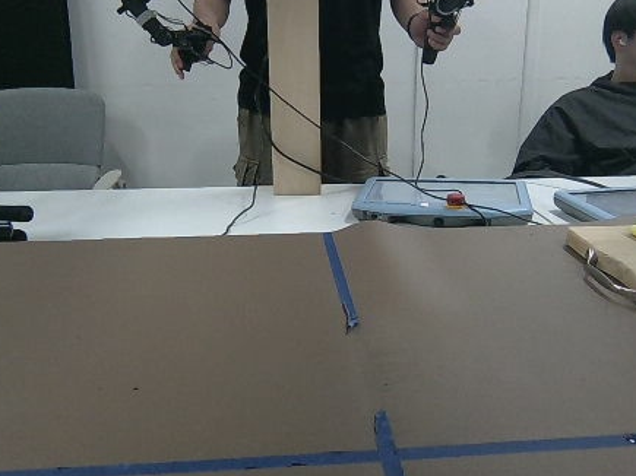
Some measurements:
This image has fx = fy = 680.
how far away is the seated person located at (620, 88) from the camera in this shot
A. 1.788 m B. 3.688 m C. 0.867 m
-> A.
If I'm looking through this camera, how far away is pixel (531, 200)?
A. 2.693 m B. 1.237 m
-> B.
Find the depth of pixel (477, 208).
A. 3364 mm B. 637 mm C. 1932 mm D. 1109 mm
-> D.
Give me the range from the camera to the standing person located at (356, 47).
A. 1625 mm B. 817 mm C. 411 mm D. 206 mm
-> A.
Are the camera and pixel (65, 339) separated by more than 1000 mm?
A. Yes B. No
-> B.
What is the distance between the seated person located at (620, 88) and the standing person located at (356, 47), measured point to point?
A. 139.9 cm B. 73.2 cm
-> B.
